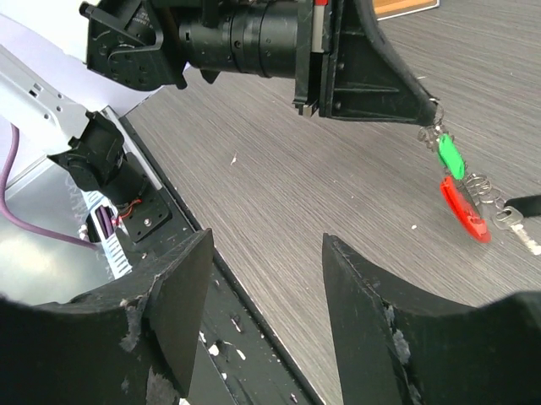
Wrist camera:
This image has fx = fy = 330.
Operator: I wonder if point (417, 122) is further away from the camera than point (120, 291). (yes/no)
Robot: yes
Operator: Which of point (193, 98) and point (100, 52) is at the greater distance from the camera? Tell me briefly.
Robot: Point (193, 98) is deeper.
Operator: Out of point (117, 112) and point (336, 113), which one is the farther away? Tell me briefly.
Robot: My answer is point (117, 112).
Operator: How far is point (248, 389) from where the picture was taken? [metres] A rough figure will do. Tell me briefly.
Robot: It's 0.33 m away.
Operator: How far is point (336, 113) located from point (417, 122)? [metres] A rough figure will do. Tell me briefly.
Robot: Around 0.06 m, point to point.
